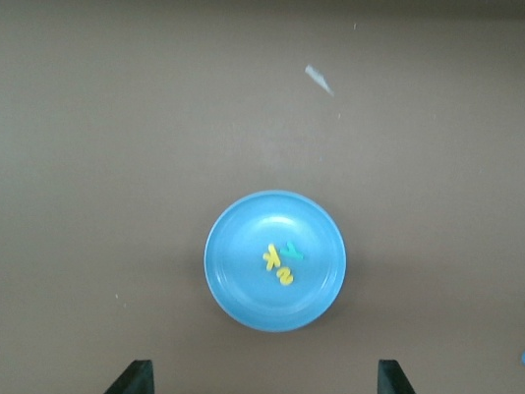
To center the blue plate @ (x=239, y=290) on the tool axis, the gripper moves 0.06 m to the left and 0.07 m down.
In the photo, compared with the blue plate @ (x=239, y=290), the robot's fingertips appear lower.
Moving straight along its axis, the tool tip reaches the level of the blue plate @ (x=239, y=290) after 0.38 m.
